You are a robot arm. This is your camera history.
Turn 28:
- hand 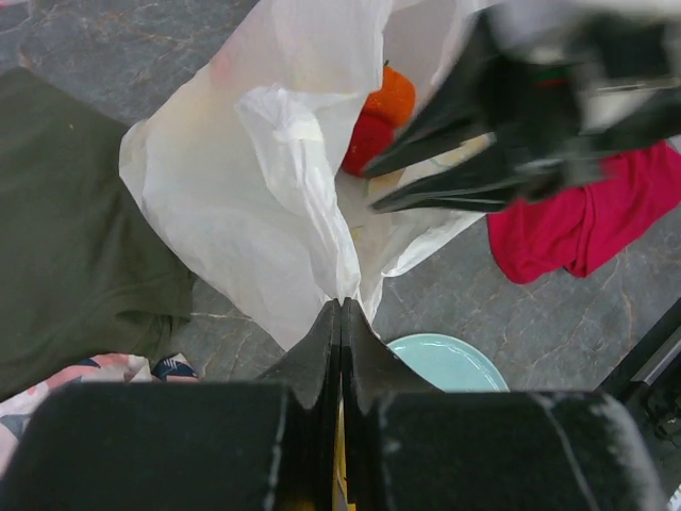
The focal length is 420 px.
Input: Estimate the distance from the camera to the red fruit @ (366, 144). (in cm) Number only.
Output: 40.4
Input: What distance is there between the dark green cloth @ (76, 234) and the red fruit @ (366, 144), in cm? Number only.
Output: 27.2
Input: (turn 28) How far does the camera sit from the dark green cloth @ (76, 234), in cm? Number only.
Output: 35.5
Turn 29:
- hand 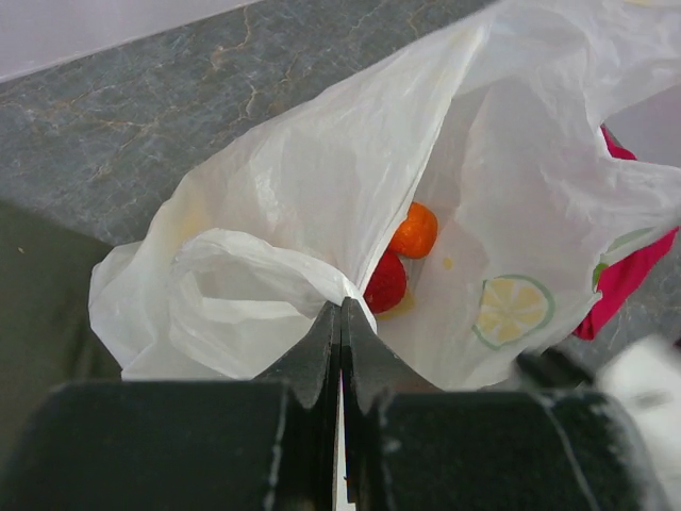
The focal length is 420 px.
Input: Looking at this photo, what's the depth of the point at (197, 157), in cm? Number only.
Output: 42.7
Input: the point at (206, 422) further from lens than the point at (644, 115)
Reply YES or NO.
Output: NO
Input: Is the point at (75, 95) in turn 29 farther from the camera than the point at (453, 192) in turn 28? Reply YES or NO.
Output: YES
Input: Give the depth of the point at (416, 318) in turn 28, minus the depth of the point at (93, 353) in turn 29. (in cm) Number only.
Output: 14.4
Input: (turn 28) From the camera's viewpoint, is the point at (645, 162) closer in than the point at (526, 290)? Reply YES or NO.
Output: NO
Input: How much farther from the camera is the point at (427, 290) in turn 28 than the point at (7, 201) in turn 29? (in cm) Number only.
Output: 11.9
